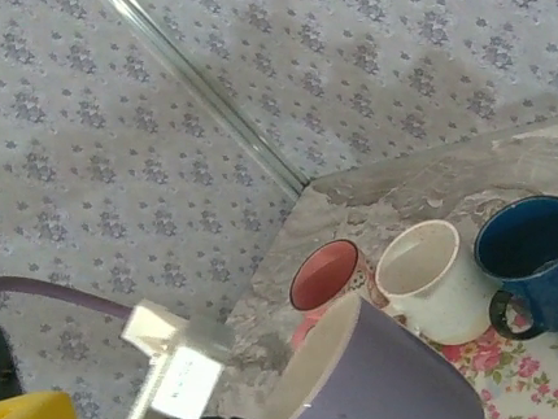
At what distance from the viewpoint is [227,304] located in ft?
2.983

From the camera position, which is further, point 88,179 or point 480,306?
point 88,179

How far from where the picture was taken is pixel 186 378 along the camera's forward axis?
23.2 centimetres

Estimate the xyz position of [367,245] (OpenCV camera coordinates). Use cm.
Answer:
(12.4, 5.1, 69.7)

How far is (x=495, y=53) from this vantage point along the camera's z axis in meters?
0.610

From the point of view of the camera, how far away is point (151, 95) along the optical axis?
0.873m

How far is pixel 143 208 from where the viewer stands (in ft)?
2.747

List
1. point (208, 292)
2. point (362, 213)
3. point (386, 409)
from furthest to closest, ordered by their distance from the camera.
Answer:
point (208, 292) > point (362, 213) > point (386, 409)

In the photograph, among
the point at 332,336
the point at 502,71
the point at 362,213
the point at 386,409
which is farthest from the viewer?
the point at 362,213

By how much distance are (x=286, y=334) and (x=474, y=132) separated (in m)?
0.394

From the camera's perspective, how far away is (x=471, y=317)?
1.432 feet

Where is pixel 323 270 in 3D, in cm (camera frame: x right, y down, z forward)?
(4.8, 6.5, 53.8)

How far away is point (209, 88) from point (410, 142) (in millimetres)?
371

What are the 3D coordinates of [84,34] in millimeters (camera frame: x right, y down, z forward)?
(-301, -273, 821)

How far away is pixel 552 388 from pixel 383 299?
0.165 metres

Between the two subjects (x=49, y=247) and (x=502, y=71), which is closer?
(x=502, y=71)

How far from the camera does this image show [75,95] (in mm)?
800

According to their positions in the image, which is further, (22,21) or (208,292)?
(208,292)

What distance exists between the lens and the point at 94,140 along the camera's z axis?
0.806 metres

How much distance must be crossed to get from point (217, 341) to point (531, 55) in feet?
1.772

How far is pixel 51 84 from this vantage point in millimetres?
781

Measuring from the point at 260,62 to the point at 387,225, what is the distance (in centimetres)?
34.1

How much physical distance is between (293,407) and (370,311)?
0.058 m
